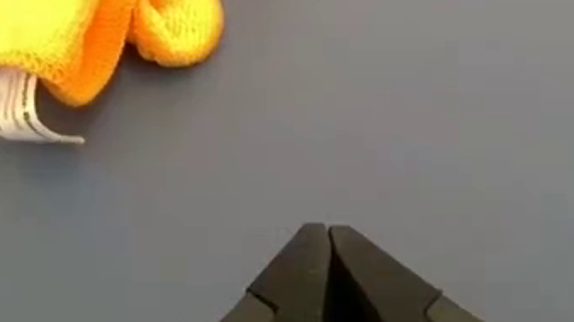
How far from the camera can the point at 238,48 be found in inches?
8.13

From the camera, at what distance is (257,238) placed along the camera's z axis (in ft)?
0.52

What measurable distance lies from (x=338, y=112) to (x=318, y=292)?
0.405 ft

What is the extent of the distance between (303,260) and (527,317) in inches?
3.77

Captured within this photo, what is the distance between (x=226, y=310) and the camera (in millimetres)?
144

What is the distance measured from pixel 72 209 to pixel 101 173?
14 mm

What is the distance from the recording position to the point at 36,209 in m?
0.15

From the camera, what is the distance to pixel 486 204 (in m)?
0.18

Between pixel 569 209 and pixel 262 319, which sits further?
pixel 569 209

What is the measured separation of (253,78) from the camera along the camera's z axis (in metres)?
0.20

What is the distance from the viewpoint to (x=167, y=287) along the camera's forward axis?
0.14 m

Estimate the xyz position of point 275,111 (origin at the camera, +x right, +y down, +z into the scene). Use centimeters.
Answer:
(-0.4, -1.7, 18.9)

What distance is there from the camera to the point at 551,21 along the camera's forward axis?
0.806 feet

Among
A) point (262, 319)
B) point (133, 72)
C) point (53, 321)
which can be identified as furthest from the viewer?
point (133, 72)

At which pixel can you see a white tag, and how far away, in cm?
[22, 111], 15.3 cm

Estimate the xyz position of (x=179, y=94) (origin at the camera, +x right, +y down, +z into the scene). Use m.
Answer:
(-0.037, -0.023, 0.188)

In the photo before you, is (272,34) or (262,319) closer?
(262,319)

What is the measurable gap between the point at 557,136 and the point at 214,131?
12.0 cm
